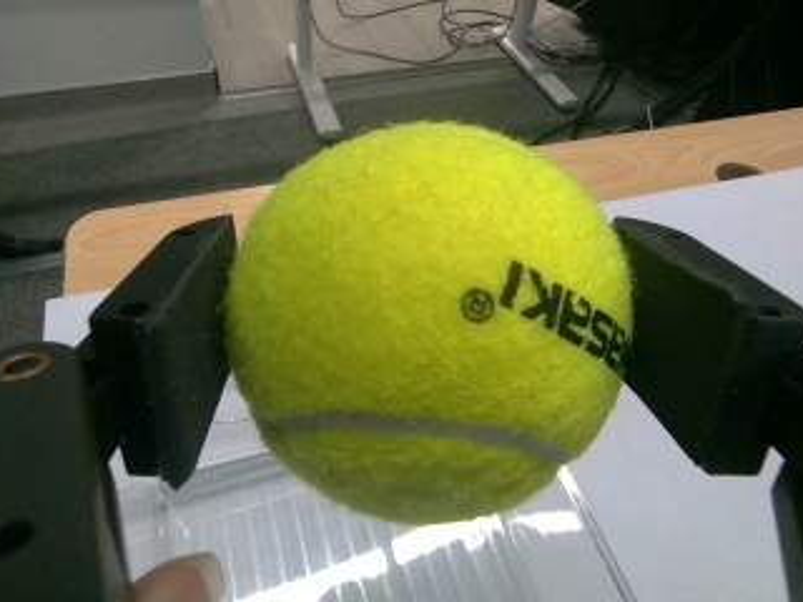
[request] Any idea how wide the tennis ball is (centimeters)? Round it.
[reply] 7 centimetres
